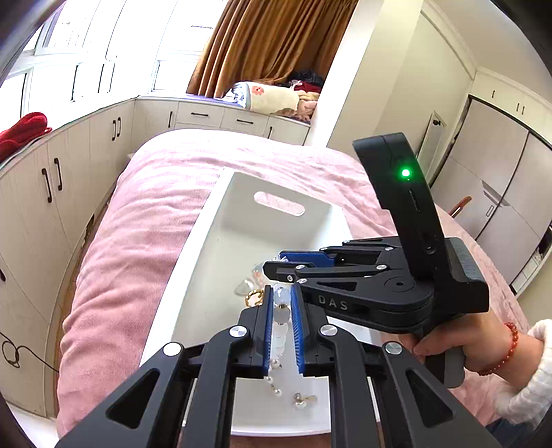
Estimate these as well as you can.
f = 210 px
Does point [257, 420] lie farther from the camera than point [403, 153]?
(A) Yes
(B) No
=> (A) Yes
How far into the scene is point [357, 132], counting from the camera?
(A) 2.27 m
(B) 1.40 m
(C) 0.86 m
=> (B) 1.40 m
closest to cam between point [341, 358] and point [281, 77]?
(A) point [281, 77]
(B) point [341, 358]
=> (B) point [341, 358]
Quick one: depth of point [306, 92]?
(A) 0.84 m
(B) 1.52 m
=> (B) 1.52 m
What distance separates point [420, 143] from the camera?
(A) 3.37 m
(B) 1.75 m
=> (B) 1.75 m
